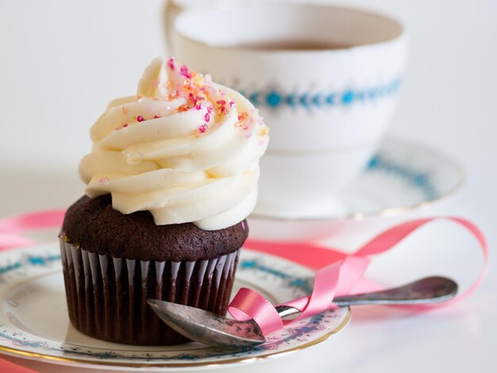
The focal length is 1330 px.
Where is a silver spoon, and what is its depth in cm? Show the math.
Location: (252, 332)
Opposite edges: (171, 327), (456, 289)
Size in pixels = sqrt((456 - 171)^2 + (327 - 289)^2) = 288 px
Actual size: about 9.5 cm
Distance from the camera = focal length * actual size / size in pixels = 1330 * 9.5 / 288 = 43.9 cm
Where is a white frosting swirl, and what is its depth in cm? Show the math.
Location: (178, 151)
Opposite edges: (92, 140), (259, 157)
Size in pixels = sqrt((259 - 92)^2 + (157 - 140)^2) = 168 px
Actual size: about 5.7 cm
Distance from the camera = focal length * actual size / size in pixels = 1330 * 5.7 / 168 = 45.1 cm
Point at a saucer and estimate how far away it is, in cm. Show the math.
Location: (391, 184)
Opposite edges: (256, 222), (456, 162)
Size in pixels = sqrt((456 - 256)^2 + (222 - 162)^2) = 209 px
Actual size: about 10.1 cm
Distance from the camera = focal length * actual size / size in pixels = 1330 * 10.1 / 209 = 64.3 cm
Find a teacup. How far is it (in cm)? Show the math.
Location: (303, 91)
Opposite edges: (246, 7), (357, 172)
Size in pixels = sqrt((357 - 246)^2 + (172 - 7)^2) = 199 px
Actual size: about 8.9 cm
Distance from the camera = focal length * actual size / size in pixels = 1330 * 8.9 / 199 = 59.5 cm
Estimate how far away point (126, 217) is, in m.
0.45
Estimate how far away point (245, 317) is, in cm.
45.5
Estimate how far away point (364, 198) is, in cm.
63.2
